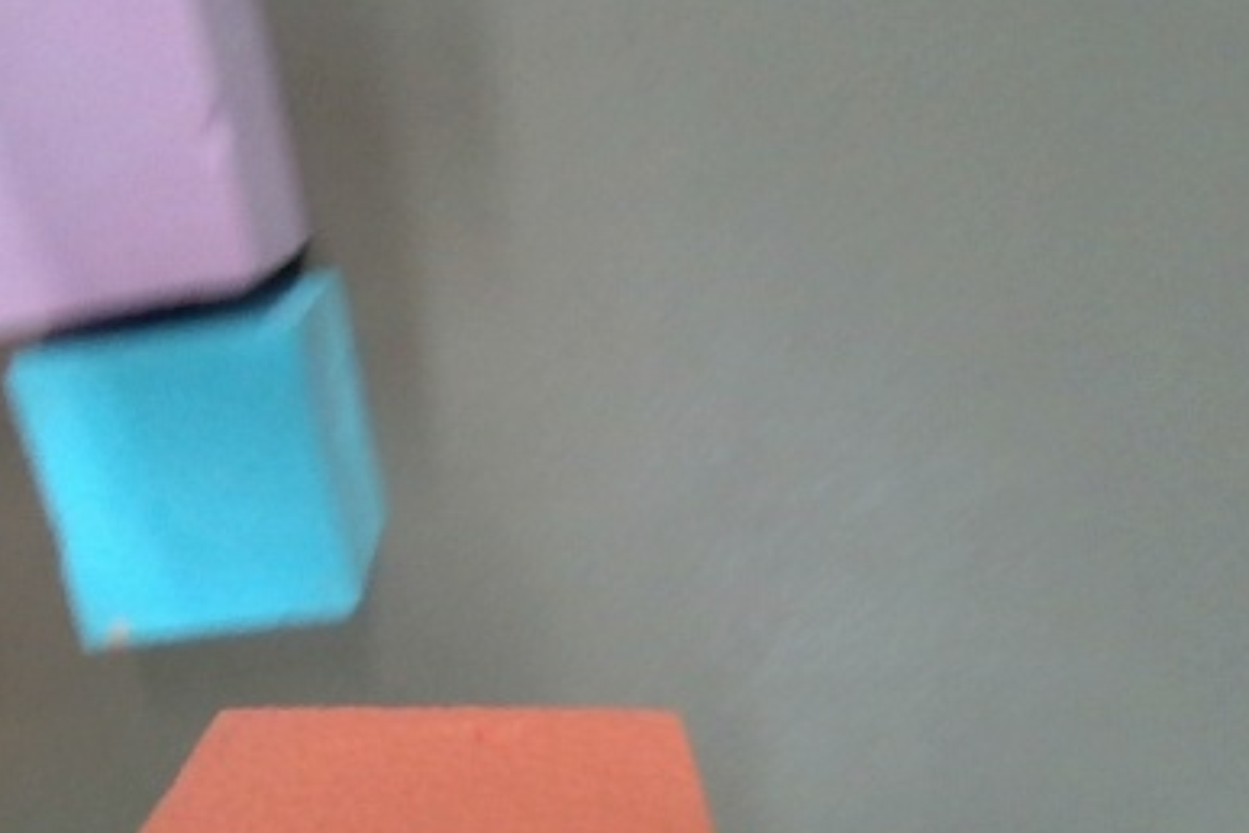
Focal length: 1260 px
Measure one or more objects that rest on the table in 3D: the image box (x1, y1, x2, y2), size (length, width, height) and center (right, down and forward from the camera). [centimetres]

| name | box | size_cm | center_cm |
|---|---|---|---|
| blue foam cube | [6, 271, 384, 649] | [6.6, 6.2, 5.8] | [-8.8, 0.5, 27.0] |

